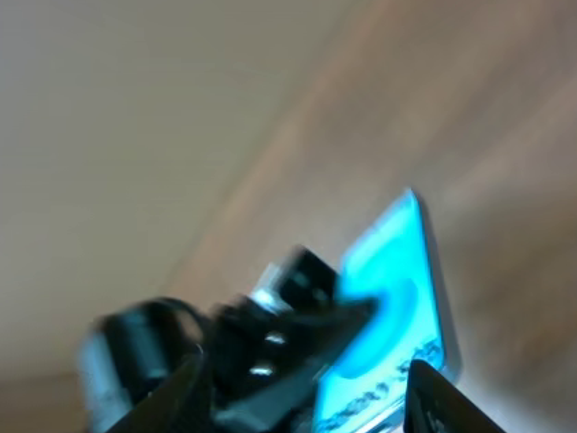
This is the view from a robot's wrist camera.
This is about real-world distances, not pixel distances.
- straight-line distance the point at [517, 117] to the point at [568, 89]: 4 cm.
- estimated depth of the point at [502, 7]: 35 cm.
- excess range of the point at [324, 108] relative to the point at [568, 89]: 18 cm.
- range offset the point at [89, 47] behind the point at [266, 355]: 22 cm.
- distant one of the point at [115, 269], the point at [517, 117]: The point at [115, 269].
- the point at [266, 355] to the point at [115, 269] straight line: 55 cm.
